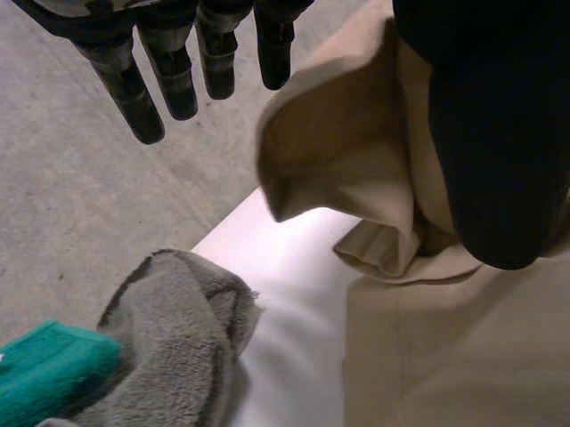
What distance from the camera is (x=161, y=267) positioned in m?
0.294

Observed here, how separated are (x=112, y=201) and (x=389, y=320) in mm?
466

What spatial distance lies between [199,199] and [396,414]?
0.496m

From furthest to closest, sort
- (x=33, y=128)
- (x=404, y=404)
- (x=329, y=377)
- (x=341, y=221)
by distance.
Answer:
1. (x=33, y=128)
2. (x=341, y=221)
3. (x=329, y=377)
4. (x=404, y=404)

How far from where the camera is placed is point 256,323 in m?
0.269

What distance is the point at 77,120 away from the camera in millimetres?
502

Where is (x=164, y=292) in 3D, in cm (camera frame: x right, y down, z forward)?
(-9.3, 5.8, 26.7)

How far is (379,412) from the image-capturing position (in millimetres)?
158

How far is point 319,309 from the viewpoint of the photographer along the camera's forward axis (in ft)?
0.781

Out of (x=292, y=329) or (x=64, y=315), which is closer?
(x=292, y=329)

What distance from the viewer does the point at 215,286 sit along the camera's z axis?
0.854 ft

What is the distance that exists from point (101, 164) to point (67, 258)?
145mm

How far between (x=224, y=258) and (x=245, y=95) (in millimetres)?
339

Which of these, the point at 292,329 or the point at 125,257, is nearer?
the point at 292,329

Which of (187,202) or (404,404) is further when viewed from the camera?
(187,202)

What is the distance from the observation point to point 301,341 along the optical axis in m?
0.223

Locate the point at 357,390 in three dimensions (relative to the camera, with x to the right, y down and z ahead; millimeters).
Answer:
(36, 86, 172)

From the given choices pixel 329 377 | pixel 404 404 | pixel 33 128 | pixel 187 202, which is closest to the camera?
pixel 404 404

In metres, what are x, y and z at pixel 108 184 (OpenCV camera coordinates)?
(-0.267, -0.048, 0.522)

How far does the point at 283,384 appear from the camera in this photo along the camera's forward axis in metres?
0.202

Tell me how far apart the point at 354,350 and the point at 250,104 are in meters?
0.541

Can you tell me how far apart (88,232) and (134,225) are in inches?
2.47

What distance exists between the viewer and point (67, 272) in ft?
1.621
